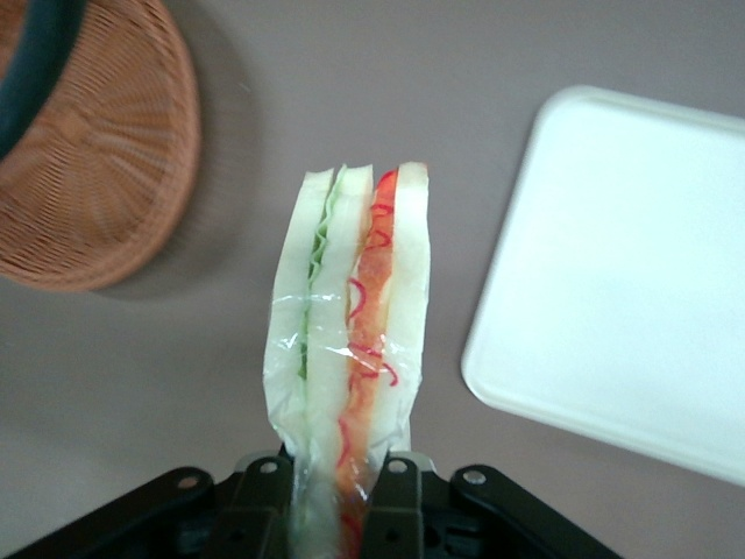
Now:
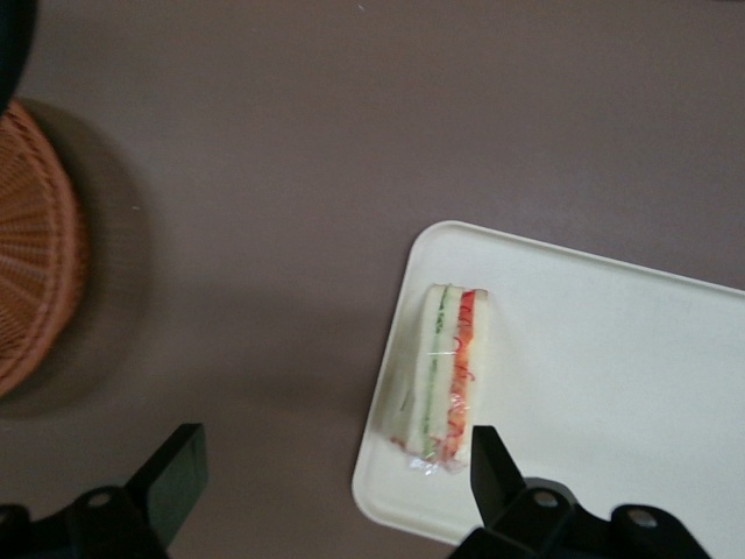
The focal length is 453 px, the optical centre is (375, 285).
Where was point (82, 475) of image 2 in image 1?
[199, 352]
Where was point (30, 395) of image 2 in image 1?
[151, 276]
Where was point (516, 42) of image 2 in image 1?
out of view
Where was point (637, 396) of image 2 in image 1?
out of view
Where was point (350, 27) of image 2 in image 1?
out of view
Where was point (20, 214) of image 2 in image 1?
[136, 95]
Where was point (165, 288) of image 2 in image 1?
[276, 170]
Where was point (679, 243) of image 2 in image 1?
out of view
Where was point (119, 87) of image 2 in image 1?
out of view
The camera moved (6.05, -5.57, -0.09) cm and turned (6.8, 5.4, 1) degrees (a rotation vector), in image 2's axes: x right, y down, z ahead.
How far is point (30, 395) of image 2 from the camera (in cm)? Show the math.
Same point in image 1: (151, 276)
Lens distortion: small
Corrected for the turn = (151, 276) rotated by (-6.8, -5.4, -1) degrees = (94, 335)
Parallax in x = 94 - 30 = 64 px
Pixels from centre = 94 - 375 = -281 px
Depth = (focal length * move right - pixels from centre * move ahead) / parallax = (453 * 6.05 - (-281) * (-0.09)) / 64 = (2740.65 - 25.29) / 64 = 2715.36 / 64 = 42.4 cm
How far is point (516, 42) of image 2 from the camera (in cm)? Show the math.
Same point in image 1: out of view, so can't triangulate
Depth: about 36.9 cm
